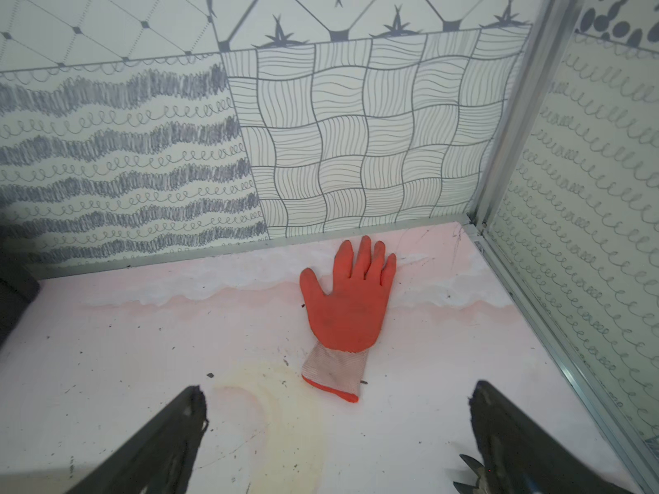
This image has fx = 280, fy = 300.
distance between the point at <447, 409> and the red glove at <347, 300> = 15.8 centimetres
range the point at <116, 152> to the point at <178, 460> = 41.7 centimetres
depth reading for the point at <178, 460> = 8.3 centimetres
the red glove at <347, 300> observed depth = 37.1 centimetres
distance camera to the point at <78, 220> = 43.0 centimetres
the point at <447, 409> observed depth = 29.2 centimetres
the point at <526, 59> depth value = 36.0 centimetres
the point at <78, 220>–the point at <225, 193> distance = 22.8 centimetres
